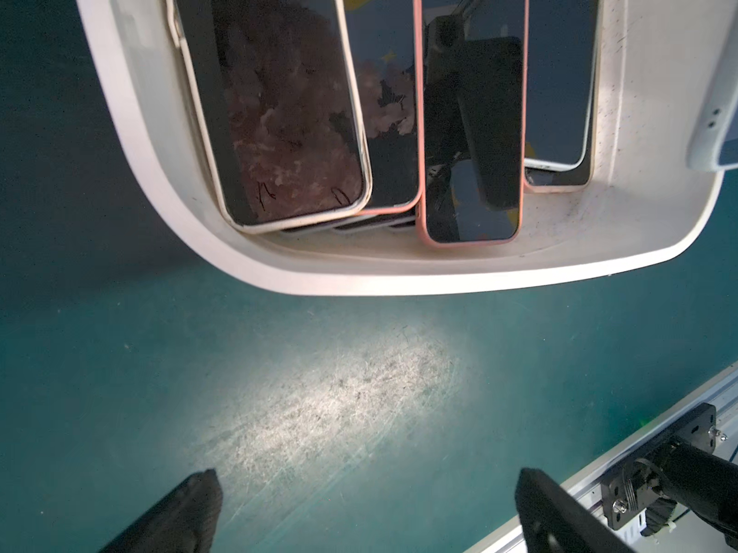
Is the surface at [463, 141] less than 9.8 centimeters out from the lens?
no

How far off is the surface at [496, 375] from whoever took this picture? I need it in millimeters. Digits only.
264

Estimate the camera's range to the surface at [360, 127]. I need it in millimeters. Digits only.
157

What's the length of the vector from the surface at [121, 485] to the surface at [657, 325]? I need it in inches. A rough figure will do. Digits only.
19

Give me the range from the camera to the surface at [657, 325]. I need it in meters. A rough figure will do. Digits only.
0.34

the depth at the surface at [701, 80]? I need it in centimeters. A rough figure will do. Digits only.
23

